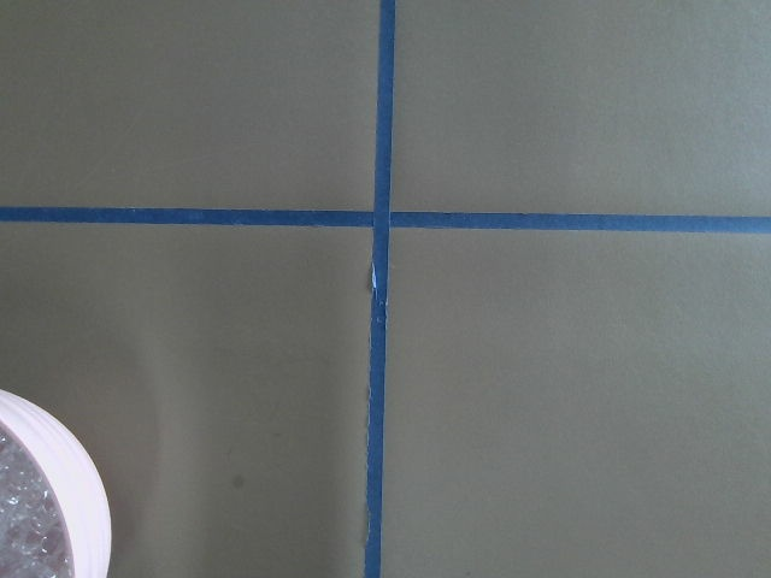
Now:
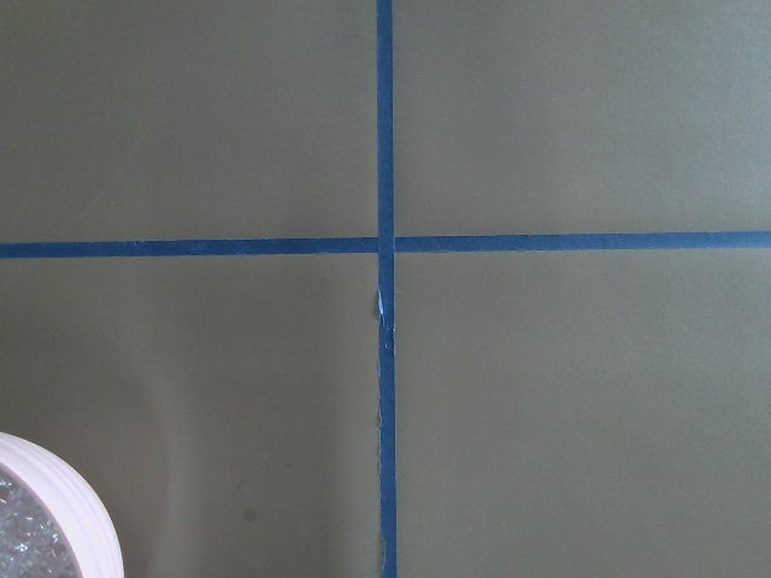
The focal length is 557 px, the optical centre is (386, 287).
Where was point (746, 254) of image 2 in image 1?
[744, 240]
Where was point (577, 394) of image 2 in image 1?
[567, 374]
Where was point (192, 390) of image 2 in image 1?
[185, 357]
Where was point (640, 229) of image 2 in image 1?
[637, 211]
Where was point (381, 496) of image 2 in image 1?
[368, 468]
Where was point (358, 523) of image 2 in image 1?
[344, 493]
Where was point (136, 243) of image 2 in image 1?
[135, 210]
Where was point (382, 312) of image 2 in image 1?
[375, 286]
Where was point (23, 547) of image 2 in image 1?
[14, 500]
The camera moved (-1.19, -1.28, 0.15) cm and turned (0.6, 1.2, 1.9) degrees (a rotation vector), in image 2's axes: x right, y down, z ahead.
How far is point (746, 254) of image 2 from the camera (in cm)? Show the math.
In image 1: (744, 240)
Lens distortion: small
Corrected for the turn = (744, 240) rotated by (-0.6, -1.2, -1.9) degrees = (726, 235)
Parallax in x = 726 - 746 = -20 px
Pixels from centre = 726 - 386 = 340 px
Depth = (focal length · move right - pixels from centre · move ahead) / parallax = (557 · (-1.19) - 340 · 0.15) / (-20) = (-662.83 - 51) / (-20) = -713.83 / (-20) = 35.7 cm
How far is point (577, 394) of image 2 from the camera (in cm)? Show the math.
In image 1: (567, 374)
Lens distortion: small
Corrected for the turn = (567, 374) rotated by (-0.6, -1.2, -1.9) degrees = (557, 374)
Parallax in x = 557 - 577 = -20 px
Pixels from centre = 557 - 386 = 171 px
Depth = (focal length · move right - pixels from centre · move ahead) / parallax = (557 · (-1.19) - 171 · 0.15) / (-20) = (-662.83 - 25.65) / (-20) = -688.48 / (-20) = 34.4 cm
